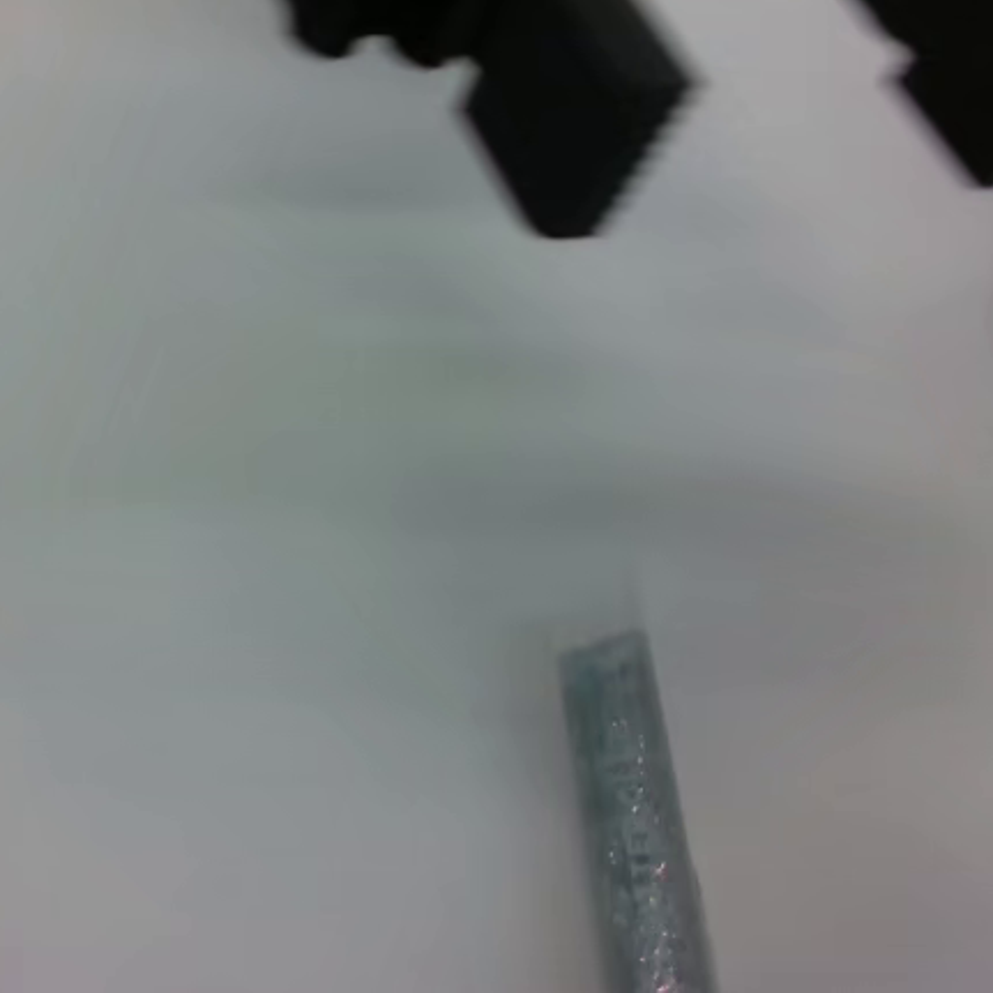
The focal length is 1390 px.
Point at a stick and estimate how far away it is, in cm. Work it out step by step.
Pixel: (637, 835)
Endpoints: (579, 823), (679, 806)
Apparent size = sqrt((679 - 579)**2 + (823 - 806)**2) = 101 px
Physical size ~ 1.6 cm
Distance from the camera = focal length * physical size / apparent size = 1390 * 1.6 / 101 = 22.0 cm
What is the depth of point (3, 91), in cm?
34.7
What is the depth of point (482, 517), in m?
0.266
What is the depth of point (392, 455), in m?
0.275
